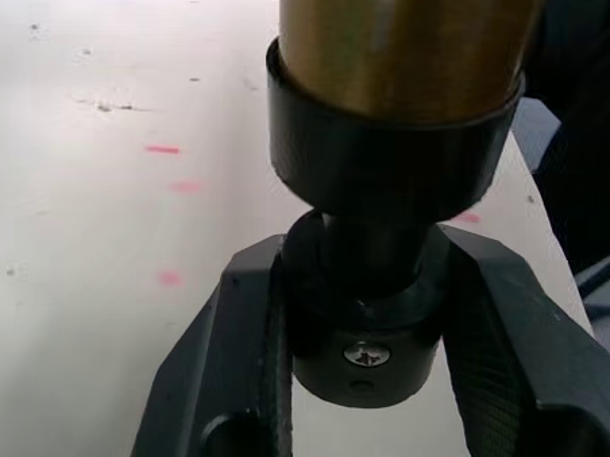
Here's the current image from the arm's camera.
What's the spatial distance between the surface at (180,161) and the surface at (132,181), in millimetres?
17 mm.
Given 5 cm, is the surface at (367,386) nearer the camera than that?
No.
